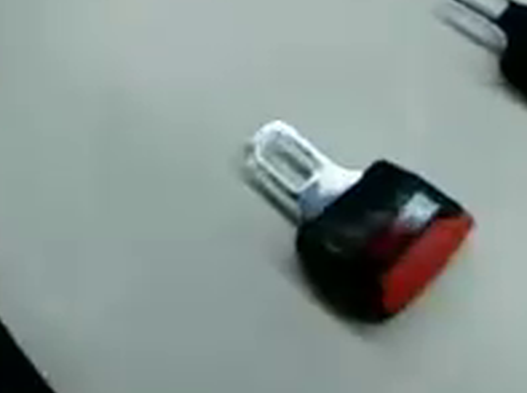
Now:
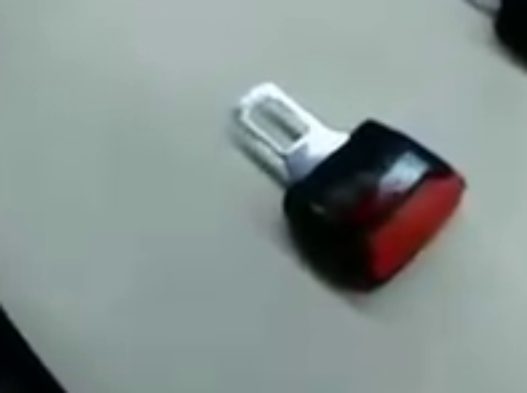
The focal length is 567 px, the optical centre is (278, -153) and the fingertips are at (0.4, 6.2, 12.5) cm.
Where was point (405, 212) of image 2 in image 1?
[415, 250]
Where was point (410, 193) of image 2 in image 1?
[421, 232]
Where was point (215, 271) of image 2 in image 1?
[226, 304]
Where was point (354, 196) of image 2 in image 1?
[366, 235]
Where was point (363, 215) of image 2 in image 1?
[374, 253]
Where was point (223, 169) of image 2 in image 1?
[235, 206]
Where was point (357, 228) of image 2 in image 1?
[368, 265]
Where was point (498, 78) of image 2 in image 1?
[504, 118]
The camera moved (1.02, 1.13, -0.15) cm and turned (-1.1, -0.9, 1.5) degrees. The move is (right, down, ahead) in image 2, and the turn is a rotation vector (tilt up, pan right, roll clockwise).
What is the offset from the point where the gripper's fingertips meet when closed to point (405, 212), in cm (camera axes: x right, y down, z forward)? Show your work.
In image 1: (415, 250)
Lens distortion: too large to triangulate
Estimated depth ≈ 14.7 cm
Right of the camera ≈ 3.9 cm
Down from the camera ≈ 11.4 cm
From the fingertips = (right, down, depth) - fingertips = (3.9, 11.4, 14.7) - (0.4, 6.2, 12.5) = (3.5, 5.2, 2.2) cm
Between the fingers? no
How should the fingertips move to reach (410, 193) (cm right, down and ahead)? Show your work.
In image 1: (421, 232)
Lens distortion: too large to triangulate
Estimated depth ≈ 15.1 cm
Right of the camera ≈ 4.2 cm
Down from the camera ≈ 10.9 cm
From the fingertips = (right, down, depth) - fingertips = (4.2, 10.9, 15.1) - (0.4, 6.2, 12.5) = (3.8, 4.7, 2.6) cm
Between the fingers? no
